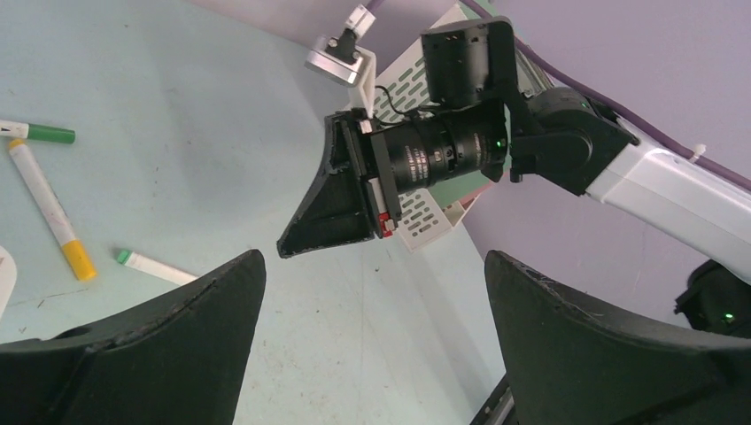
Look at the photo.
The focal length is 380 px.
Operator: Hooking the teal-capped marker at column 19, row 130 and towing it rightward across the picture would take it which way, away from the centre or toward the centre?
Robot: toward the centre
Operator: With the gripper at the image centre, which of its sides is more likely to bump the white marker at column 22, row 155, right or left?
Robot: left
Operator: From the camera's perspective, if the gripper moves sideways to knock the white marker at column 22, row 155 aside, is the gripper side farthest from the white marker at column 22, row 155 its right or left?
Robot: right
